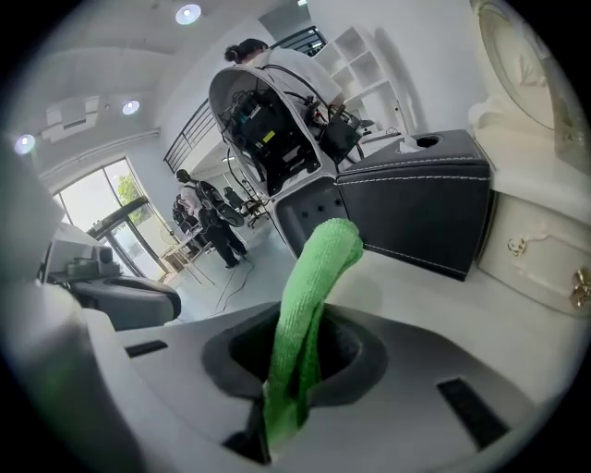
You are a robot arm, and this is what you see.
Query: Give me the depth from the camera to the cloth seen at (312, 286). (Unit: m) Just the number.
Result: 0.071
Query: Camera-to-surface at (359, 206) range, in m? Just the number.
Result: 0.127
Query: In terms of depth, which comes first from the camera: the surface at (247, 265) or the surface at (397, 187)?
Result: surface at (397, 187)
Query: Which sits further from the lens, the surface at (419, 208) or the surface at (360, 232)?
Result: surface at (360, 232)
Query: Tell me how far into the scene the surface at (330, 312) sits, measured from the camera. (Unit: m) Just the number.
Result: 0.073
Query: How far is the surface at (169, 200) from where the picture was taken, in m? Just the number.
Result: 3.789
